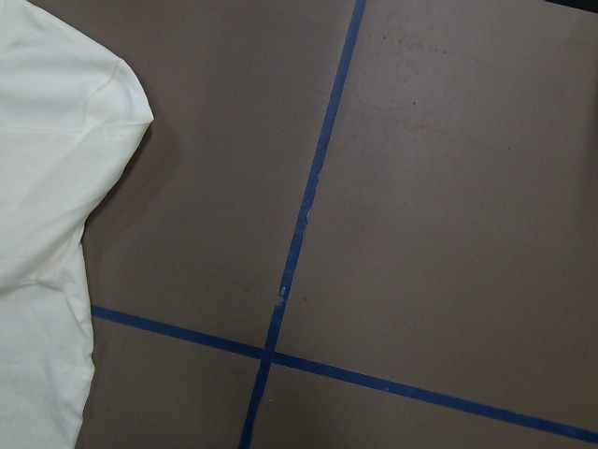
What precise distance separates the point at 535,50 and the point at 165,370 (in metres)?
0.47

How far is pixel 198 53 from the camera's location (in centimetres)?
42.3

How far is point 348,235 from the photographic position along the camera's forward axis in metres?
0.41

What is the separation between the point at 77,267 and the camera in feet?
1.31

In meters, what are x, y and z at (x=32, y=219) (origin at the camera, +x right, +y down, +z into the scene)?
(-0.251, -0.004, 0.404)

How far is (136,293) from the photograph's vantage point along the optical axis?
39.8cm

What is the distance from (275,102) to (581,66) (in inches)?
11.97

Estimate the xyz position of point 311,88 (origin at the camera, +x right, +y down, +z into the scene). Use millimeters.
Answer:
(11, -131, 420)

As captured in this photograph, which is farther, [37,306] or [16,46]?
[16,46]

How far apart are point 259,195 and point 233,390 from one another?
0.18 meters

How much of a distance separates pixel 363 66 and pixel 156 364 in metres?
0.34

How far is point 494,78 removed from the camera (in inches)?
16.63

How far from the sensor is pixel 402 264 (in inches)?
15.82

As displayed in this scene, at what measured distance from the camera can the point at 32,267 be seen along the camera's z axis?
1.304 ft

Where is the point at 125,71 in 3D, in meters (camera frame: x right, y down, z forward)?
(-0.170, -0.147, 0.420)

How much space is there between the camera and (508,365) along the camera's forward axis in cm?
39.3

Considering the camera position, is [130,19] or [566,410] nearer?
[566,410]

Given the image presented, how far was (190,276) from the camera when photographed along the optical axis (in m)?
0.40

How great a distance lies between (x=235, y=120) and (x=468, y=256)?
0.837ft

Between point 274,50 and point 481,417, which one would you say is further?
point 274,50

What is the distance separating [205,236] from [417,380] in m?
0.23
